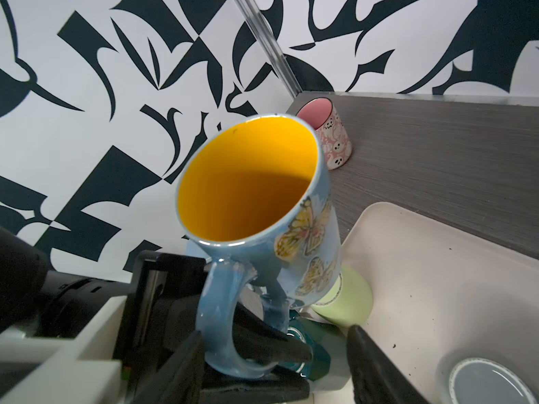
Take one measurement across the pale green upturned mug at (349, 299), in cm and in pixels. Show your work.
Physical span ≈ 7.5 cm
Opposite edges: (330, 322), (365, 280)
Apparent span = √((365 − 330)² + (322 − 280)²) = 55 px
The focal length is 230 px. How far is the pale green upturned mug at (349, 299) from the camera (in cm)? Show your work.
Distance = focal length × physical span / apparent span = 230 × 7.5 / 55 = 31.4 cm
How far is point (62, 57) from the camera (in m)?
0.452
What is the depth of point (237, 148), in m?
0.149
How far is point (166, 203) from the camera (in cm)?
66.8
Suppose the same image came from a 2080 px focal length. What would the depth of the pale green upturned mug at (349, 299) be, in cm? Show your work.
Distance = focal length × physical span / apparent span = 2080 × 7.5 / 55 = 283.6 cm
